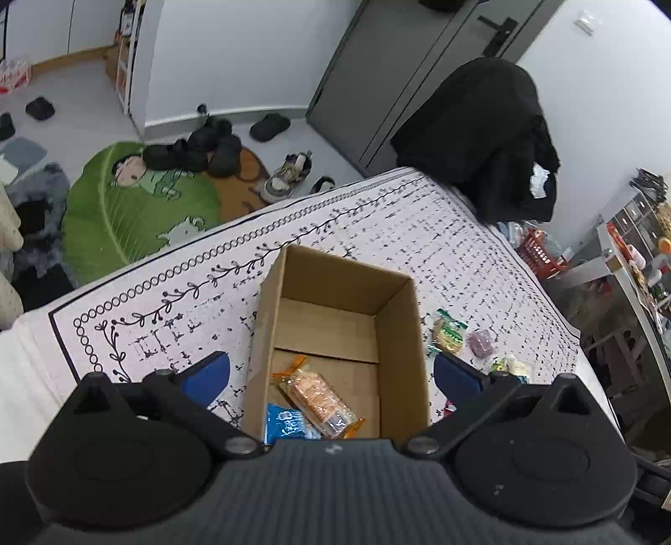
**Question:** How far off is the spot at x=575, y=336 from whoever took this picture? Round it. Spell it out.
**Answer:** twenty-four inches

**Question:** camera to the spot at x=126, y=223 distance pls
Round it. Spell it out.
**Answer:** thirty-two inches

**Question:** Quick one: depth of the spot at x=287, y=283? Round it. Spell it out.
**Answer:** fourteen inches

